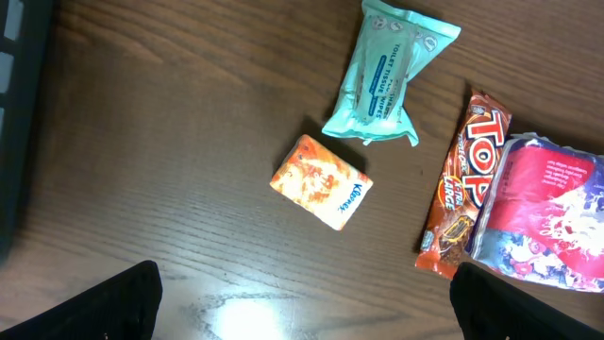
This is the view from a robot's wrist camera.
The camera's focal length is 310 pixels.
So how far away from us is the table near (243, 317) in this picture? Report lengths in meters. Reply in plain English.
Looking through the camera, the table near (243, 317) is about 0.291 meters away.

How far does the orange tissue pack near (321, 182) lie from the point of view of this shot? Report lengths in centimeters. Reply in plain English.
In camera coordinates, the orange tissue pack near (321, 182) has a depth of 25.7 centimeters.

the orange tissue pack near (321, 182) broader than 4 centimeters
Yes.

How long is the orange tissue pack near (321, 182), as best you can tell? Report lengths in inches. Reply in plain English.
A ruler laid along the orange tissue pack near (321, 182) would read about 2.9 inches.

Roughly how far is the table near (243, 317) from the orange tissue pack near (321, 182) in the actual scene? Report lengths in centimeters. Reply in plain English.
The table near (243, 317) and the orange tissue pack near (321, 182) are 15.2 centimeters apart.

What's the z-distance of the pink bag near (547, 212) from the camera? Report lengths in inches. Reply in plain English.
The camera is separated from the pink bag near (547, 212) by 10.0 inches.

